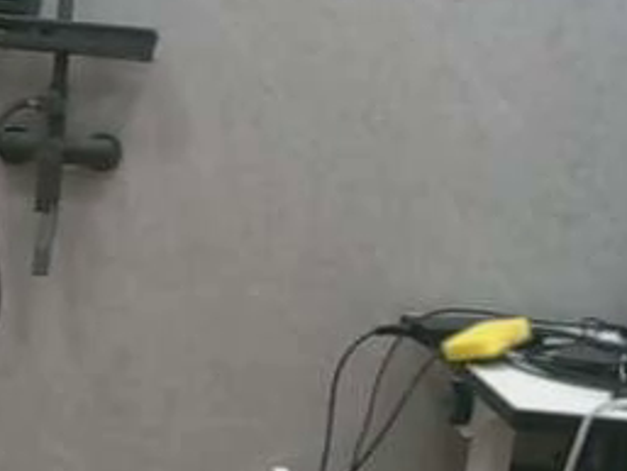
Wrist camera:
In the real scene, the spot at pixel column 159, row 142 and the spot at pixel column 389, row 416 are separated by 0.57m, point to point.
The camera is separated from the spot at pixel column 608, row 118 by 1.57m.
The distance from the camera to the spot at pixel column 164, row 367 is 1.52m.
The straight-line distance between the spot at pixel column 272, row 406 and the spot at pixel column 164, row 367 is 0.18m.
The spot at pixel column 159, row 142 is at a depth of 1.48m.
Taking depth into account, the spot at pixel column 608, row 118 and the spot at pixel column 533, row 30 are 0.18m apart.
